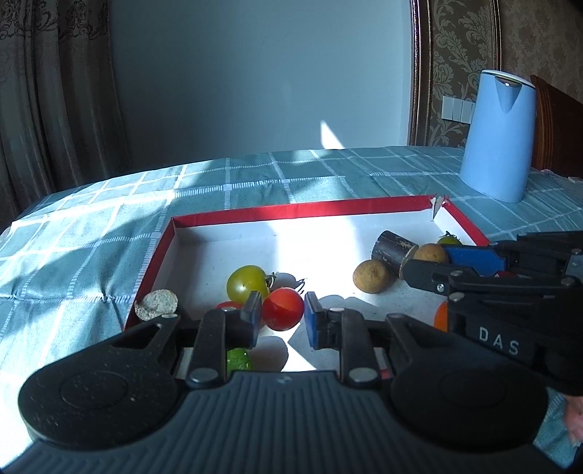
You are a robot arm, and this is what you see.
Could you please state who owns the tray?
The photo does not indicate this.
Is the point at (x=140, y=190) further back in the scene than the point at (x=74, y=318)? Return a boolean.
true
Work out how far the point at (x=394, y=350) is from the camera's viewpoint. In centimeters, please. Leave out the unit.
7.6
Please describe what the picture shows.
A black gripper holds a round red object in front of a red-rimmed tray containing assorted round items, on a table covered with a blue and white checked cloth.
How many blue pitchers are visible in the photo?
One.
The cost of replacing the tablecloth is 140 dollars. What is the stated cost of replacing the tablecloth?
140 dollars.
